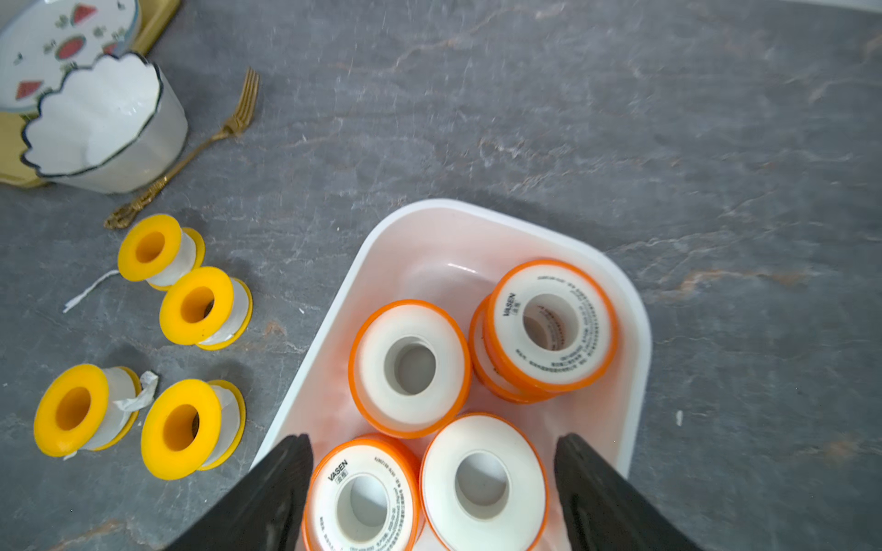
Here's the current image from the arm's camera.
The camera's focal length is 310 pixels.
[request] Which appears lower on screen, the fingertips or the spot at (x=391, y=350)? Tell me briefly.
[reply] In the image, the fingertips appear lower than the spot at (x=391, y=350).
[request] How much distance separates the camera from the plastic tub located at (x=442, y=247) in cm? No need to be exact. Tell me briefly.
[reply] Depth: 22 cm.
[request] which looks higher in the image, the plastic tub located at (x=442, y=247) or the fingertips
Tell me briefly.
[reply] In the image, the plastic tub located at (x=442, y=247) appears higher than the fingertips.
